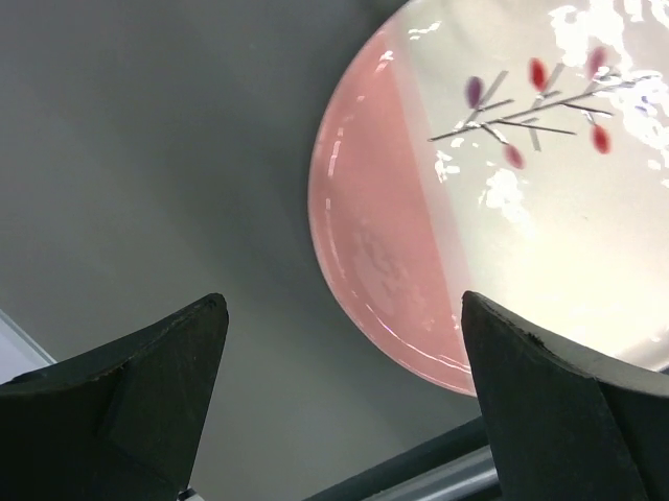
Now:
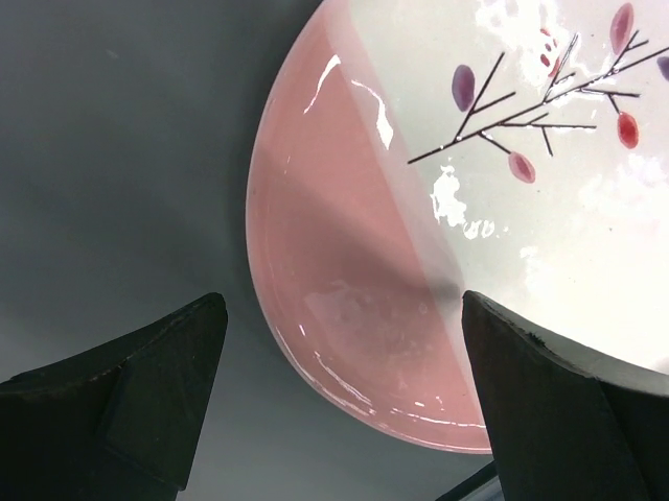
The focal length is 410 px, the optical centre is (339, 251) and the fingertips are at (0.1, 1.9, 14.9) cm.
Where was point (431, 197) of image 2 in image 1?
[442, 169]
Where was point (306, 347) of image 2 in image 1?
[346, 286]
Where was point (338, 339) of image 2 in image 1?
[369, 281]
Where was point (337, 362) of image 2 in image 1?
[368, 302]
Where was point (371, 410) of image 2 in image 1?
[392, 345]
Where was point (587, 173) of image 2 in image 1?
[567, 169]
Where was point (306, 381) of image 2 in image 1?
[346, 313]
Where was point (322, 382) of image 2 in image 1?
[357, 316]
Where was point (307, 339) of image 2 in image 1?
[347, 281]
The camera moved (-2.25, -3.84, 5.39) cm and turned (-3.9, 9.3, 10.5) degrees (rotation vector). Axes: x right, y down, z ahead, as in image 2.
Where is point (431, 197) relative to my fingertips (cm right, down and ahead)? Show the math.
Same point in image 1: (442, 169)
Lens distortion: small
Corrected for the turn = (442, 169) rotated by (3.9, -9.3, -10.5) degrees = (356, 131)
Disparity in x = 356 - 431 = -75 px
Pixels from centre = 356 - 339 = 17 px
Depth = (focal length * move right - pixels from centre * move ahead) / disparity = (410 * (-2.25) - 17 * 5.39) / (-75) = (-922.5 - 91.63) / (-75) = -1014.13 / (-75) = 13.5 cm
Right of the camera = (x - centre x) * depth / focal length = (431 - 339) * 13.5 / 410 = 3.0 cm
Down from the camera = (y - centre y) * depth / focal length = (197 - 251) * 13.5 / 410 = -1.8 cm
From the fingertips = (right, down, depth) - fingertips = (3.0, -1.8, 13.5) - (0.1, 1.9, 14.9) = (2.9, -3.7, -1.4) cm
Would the fingertips close on that exact spot? no
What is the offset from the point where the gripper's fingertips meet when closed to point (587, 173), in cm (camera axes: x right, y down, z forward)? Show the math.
Same point in image 1: (567, 169)
Lens distortion: small
Corrected for the turn = (567, 169) rotated by (3.9, -9.3, -10.5) degrees = (470, 114)
Disparity in x = 470 - 587 = -117 px
Pixels from centre = 470 - 339 = 131 px
Depth = (focal length * move right - pixels from centre * move ahead) / disparity = (410 * (-2.25) - 131 * 5.39) / (-117) = (-922.5 - 706.09) / (-117) = -1628.59 / (-117) = 13.9 cm
Right of the camera = (x - centre x) * depth / focal length = (587 - 339) * 13.9 / 410 = 8.4 cm
Down from the camera = (y - centre y) * depth / focal length = (173 - 251) * 13.9 / 410 = -2.6 cm
From the fingertips = (right, down, depth) - fingertips = (8.4, -2.6, 13.9) - (0.1, 1.9, 14.9) = (8.3, -4.5, -1.0) cm
Would the fingertips close on that exact spot? no
